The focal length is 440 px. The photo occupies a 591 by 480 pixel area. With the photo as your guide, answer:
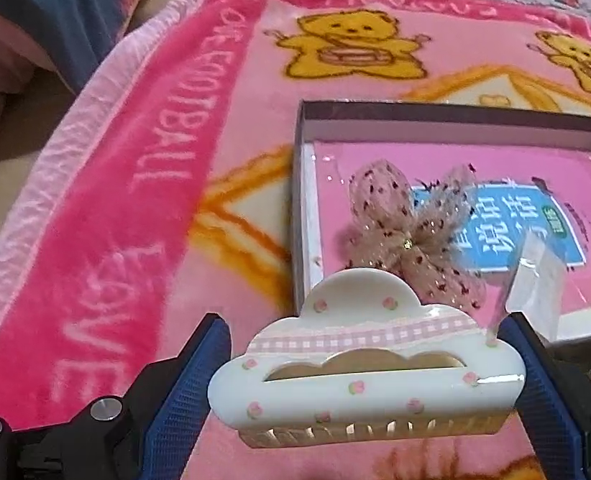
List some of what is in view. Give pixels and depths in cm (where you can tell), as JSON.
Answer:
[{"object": "clear packet", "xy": [534, 285]}, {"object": "shallow open box", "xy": [433, 110], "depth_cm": 35.0}, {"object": "pink bear blanket", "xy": [161, 200], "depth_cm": 32.5}, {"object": "dotted mesh bow", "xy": [404, 221]}]

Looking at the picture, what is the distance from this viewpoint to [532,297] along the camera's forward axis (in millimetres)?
231

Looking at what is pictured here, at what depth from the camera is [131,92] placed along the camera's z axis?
16.63 inches

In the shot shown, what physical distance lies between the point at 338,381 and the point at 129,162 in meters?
0.31

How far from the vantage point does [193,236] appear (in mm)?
300

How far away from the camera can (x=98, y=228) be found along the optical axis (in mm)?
306

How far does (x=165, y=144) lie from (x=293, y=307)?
20.0cm

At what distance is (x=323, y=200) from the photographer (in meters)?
0.32

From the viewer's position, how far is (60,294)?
264 mm

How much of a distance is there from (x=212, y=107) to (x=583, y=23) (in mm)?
690

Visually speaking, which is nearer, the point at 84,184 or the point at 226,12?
the point at 84,184

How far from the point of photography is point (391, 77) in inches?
17.48

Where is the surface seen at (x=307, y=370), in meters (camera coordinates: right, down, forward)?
(0.002, 0.031, 0.103)

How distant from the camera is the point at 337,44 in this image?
505 millimetres

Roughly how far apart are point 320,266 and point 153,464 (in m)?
0.21

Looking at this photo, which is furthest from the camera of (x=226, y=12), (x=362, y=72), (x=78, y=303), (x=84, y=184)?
(x=226, y=12)

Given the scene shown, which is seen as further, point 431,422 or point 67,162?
point 67,162

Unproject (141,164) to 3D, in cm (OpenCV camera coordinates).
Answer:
(-13.0, -6.0, 35.2)
